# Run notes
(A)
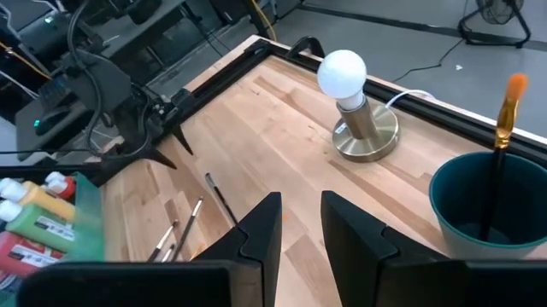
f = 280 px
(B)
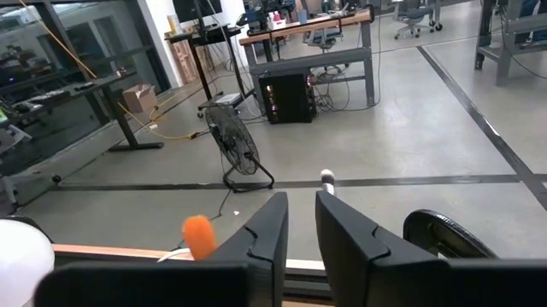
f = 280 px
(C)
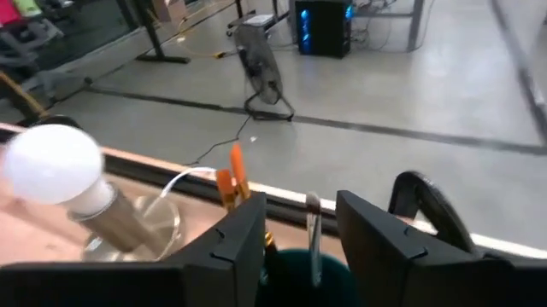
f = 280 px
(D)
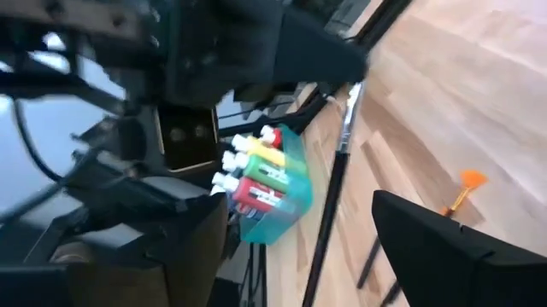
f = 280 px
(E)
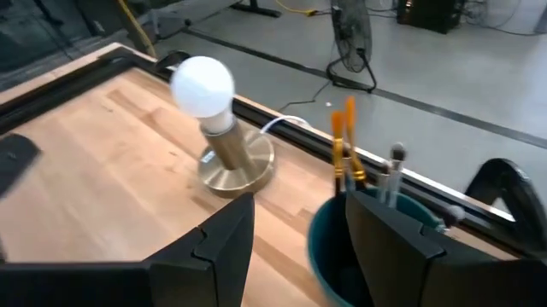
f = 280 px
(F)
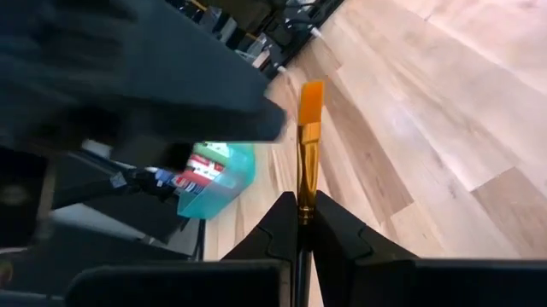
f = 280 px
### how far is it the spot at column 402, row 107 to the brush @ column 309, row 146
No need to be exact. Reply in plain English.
Around 28 cm, point to point.

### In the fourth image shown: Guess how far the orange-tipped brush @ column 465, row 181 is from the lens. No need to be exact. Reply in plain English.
31 cm or so.

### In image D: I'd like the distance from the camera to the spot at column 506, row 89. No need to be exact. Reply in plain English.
Maybe 31 cm.

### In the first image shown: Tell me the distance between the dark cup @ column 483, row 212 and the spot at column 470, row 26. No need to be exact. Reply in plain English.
Close to 195 cm.

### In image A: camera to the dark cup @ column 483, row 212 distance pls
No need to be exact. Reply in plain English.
24 cm or so.

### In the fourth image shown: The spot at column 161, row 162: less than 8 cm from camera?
no

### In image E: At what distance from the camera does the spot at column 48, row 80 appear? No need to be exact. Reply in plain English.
Roughly 59 cm from the viewpoint.

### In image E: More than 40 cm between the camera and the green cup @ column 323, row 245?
no

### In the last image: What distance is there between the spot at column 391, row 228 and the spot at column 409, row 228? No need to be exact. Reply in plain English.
Around 2 cm.

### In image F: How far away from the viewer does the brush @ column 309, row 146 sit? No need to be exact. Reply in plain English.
9 cm.

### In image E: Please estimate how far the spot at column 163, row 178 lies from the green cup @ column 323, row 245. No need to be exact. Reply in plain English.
I get 26 cm.

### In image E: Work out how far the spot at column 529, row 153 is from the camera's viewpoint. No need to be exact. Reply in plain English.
Around 134 cm.

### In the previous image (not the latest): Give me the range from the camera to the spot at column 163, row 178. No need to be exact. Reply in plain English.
Approximately 36 cm.

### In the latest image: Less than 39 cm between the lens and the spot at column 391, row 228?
yes

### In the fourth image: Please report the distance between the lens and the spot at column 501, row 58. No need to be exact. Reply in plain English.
33 cm from the camera.

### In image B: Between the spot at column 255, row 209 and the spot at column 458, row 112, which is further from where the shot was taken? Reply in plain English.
the spot at column 458, row 112

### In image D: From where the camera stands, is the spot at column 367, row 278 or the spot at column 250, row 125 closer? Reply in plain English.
It looks like the spot at column 367, row 278 is nearer.

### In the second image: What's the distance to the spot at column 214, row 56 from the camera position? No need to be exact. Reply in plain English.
The depth is 380 cm.

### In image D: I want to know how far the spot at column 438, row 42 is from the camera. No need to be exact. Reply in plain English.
The camera is 44 cm from the spot at column 438, row 42.

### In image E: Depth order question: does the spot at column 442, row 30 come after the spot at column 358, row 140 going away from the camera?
yes

